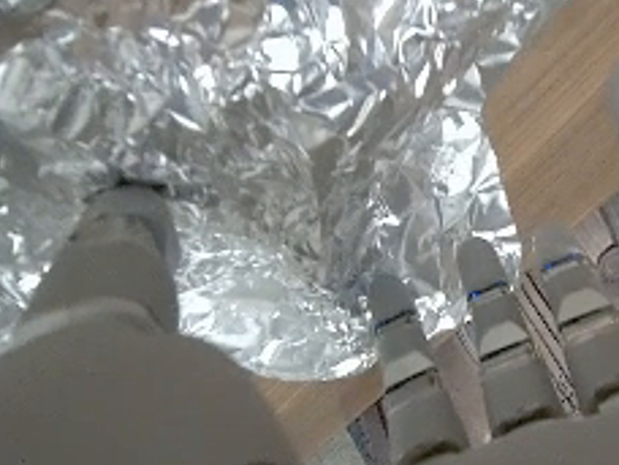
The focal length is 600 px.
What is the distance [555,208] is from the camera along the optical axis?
1.453ft

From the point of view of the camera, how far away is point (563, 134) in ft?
1.14

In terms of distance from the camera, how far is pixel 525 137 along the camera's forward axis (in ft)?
1.08

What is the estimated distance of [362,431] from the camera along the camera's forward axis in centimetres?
74.1

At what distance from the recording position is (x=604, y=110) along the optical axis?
342 millimetres

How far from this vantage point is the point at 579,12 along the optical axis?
0.846 feet

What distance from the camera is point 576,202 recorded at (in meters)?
0.45

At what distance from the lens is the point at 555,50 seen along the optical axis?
274mm
